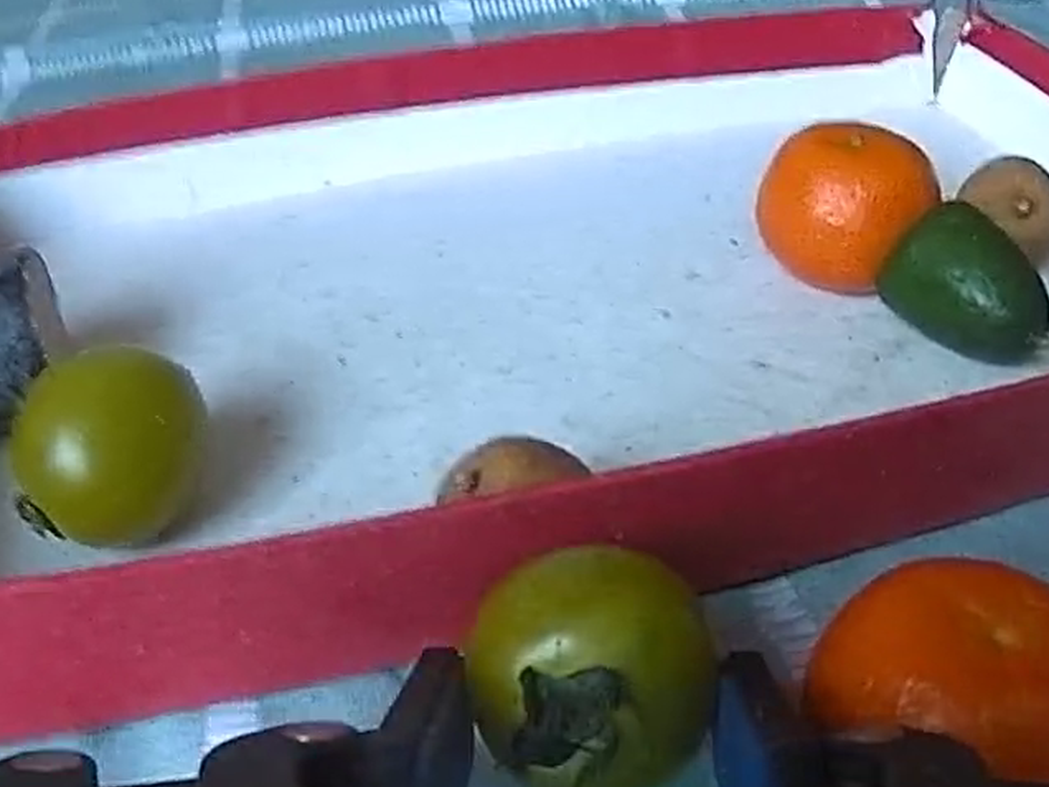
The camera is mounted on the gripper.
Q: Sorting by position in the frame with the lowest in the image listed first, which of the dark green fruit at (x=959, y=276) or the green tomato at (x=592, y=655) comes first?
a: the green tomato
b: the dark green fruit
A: a
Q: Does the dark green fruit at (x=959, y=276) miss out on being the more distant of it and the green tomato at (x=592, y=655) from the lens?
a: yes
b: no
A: b
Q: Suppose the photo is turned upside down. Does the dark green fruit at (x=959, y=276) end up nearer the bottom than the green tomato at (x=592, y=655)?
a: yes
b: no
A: a
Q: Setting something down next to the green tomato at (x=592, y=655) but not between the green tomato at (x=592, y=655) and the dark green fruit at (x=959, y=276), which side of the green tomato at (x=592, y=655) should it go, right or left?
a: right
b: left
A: b
